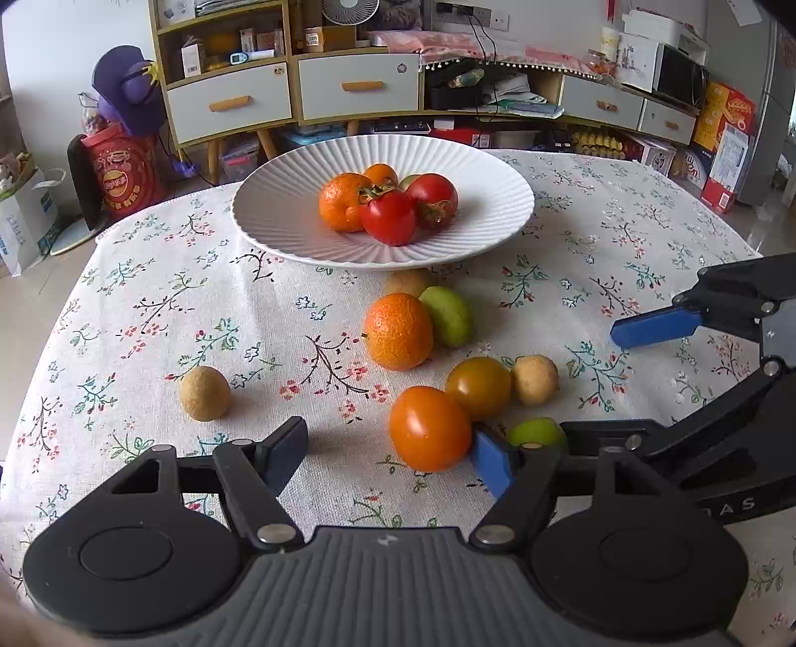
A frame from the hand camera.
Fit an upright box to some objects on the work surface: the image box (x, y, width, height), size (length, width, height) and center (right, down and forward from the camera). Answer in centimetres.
- orange tomato: [389, 386, 83, 86], [3.2, 2.7, 2.7], [1.1, 4.6, 14.3] cm
- small tan ball: [178, 366, 53, 56], [2.4, 1.9, 2.1], [-9.0, 3.5, 15.6] cm
- small tan ball: [512, 355, 47, 51], [2.1, 1.8, 2.1], [6.3, 2.9, 16.3] cm
- orange tomato: [363, 293, 71, 78], [3.0, 2.7, 3.1], [0.0, 0.8, 17.5] cm

